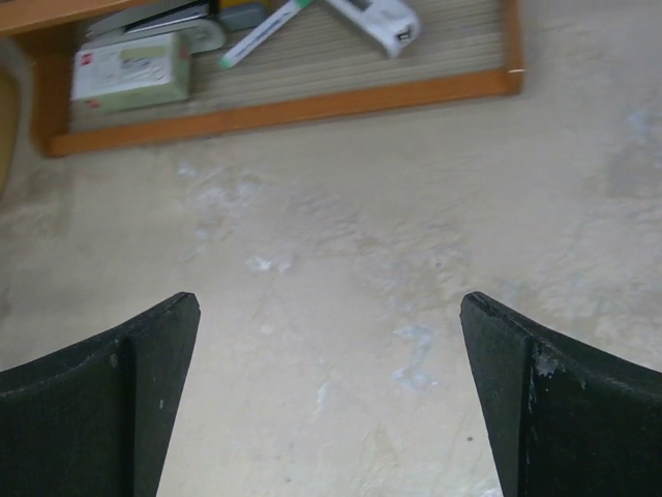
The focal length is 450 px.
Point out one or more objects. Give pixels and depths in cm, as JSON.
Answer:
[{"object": "white box", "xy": [129, 72], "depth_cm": 42.8}, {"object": "green-tipped pen", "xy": [264, 36], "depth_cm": 43.0}]

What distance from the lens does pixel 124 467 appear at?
0.097m

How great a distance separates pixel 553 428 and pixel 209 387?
382mm

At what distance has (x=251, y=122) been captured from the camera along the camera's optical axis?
0.424 metres

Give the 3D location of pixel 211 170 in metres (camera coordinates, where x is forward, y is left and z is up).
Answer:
(0.454, 0.121, 0.079)

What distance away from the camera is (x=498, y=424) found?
11.9 cm

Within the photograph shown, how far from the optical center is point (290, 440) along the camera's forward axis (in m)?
0.395

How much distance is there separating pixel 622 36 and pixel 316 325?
14.14 inches

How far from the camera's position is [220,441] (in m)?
0.412

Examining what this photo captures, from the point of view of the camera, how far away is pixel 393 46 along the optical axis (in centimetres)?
37.6

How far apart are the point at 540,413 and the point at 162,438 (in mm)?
96

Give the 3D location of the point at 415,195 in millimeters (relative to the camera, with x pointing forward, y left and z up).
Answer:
(398, -75, 47)

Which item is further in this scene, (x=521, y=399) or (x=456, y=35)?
(x=456, y=35)

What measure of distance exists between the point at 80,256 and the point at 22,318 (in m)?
0.099

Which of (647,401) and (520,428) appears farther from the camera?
(520,428)

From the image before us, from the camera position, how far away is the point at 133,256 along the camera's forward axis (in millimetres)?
464

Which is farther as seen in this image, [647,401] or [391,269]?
[391,269]

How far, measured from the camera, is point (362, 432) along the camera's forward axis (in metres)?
0.380
